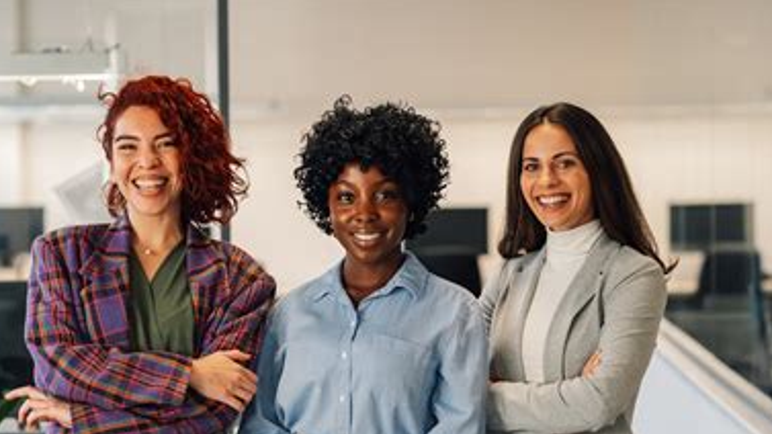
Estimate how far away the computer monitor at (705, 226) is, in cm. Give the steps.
Edges: (668, 227), (751, 225)
Physical span ~ 39.0 cm
Span in pixels = sqrt((751 - 668)**2 + (227 - 225)**2) = 83 px
Focal length ~ 1300 px
Depth = focal length * physical span / span in pixels = 1300 * 39.0 / 83 = 610.8 cm
